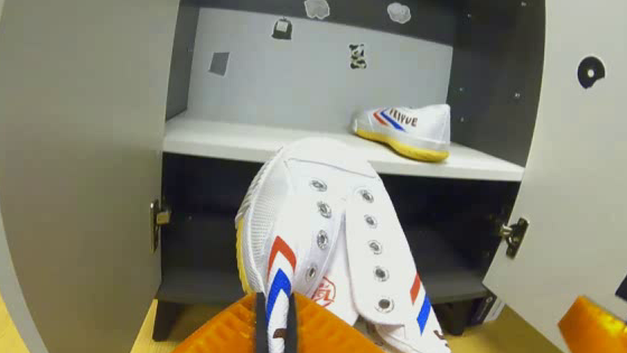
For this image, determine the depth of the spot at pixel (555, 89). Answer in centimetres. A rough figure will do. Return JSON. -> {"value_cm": 38}
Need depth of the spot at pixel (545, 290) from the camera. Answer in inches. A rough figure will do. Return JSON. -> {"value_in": 14}
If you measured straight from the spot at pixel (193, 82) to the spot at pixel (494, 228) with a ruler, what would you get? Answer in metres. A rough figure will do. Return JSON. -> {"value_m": 0.54}
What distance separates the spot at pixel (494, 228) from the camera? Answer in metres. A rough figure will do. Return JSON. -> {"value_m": 0.49}
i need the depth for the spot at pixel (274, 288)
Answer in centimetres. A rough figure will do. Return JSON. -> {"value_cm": 13}
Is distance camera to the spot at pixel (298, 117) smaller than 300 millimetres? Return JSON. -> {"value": false}
